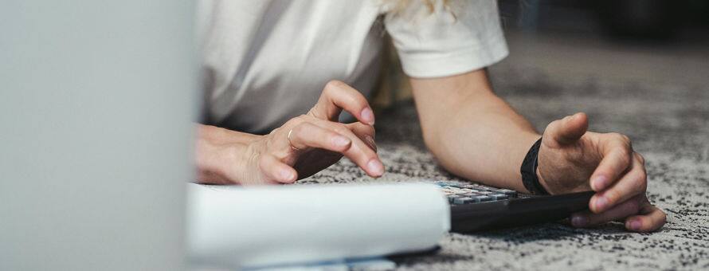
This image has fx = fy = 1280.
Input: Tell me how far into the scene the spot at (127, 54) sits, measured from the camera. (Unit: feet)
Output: 3.2 feet
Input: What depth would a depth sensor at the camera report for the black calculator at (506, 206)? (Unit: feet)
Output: 4.3 feet
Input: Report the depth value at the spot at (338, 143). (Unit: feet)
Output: 4.4 feet
